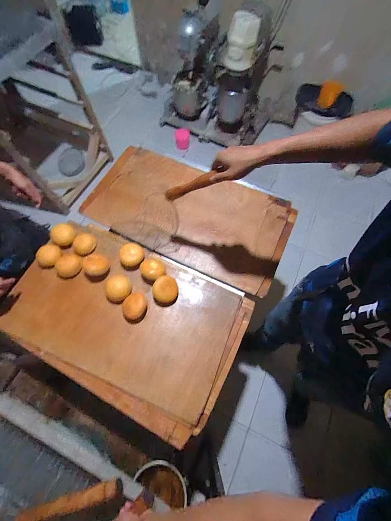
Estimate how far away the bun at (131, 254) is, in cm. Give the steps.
Edges: (131, 242), (131, 268)
Actual size ≈ 9.1 cm
Apparent size = 268 - 242 = 26 px
Focal length ≈ 230 px
Distance from the camera = focal length * actual size / apparent size = 230 * 9.1 / 26 = 80.5 cm
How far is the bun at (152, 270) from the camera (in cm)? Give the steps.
Edges: (139, 270), (165, 270)
Actual size ≈ 8.7 cm
Apparent size = 165 - 139 = 26 px
Distance from the camera = focal length * actual size / apparent size = 230 * 8.7 / 26 = 77.0 cm
